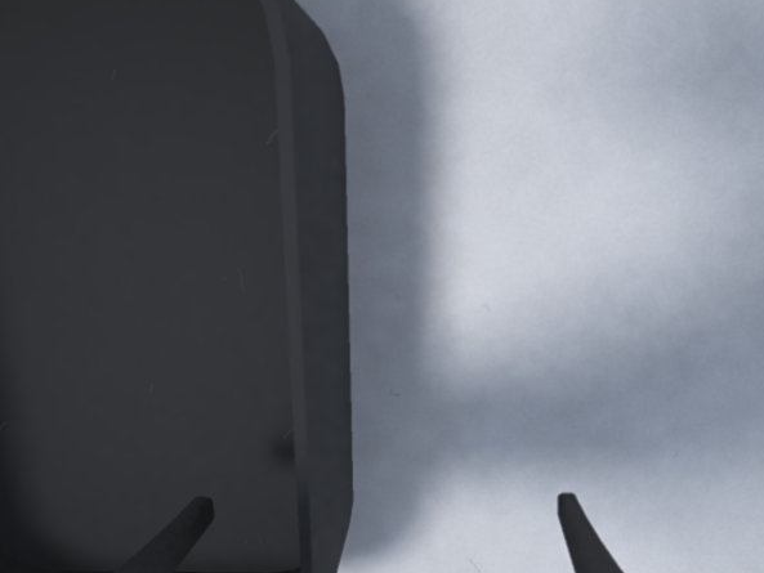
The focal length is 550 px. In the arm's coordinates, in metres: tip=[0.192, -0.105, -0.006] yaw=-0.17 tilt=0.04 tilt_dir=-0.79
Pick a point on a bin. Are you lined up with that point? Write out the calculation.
Bin: at (166, 304)
Where the gripper would land: (394, 447)
Offset right in the picture: about -0.057 m
Offset up in the picture: about 0.045 m
Picture right, in the arm's axes = (cos(yaw), sin(yaw)) = (cos(-0.17), sin(-0.17)) = (0.986, -0.169)
Picture up, in the arm's axes = (-sin(yaw), cos(yaw)) = (0.169, 0.986)
Move = offset right * picture right + offset up * picture up = -0.057 * (0.986, -0.169) + 0.045 * (0.169, 0.986) = (-0.049, 0.054) m
New position = tip + move = (0.192, -0.105) + (-0.049, 0.054) = (0.143, -0.051) m
Distance to move = sqrt((-0.049)^2 + 0.054^2) = 0.073 m
Lined up (within 0.02 m)? 0.073 >= 0.02, so no
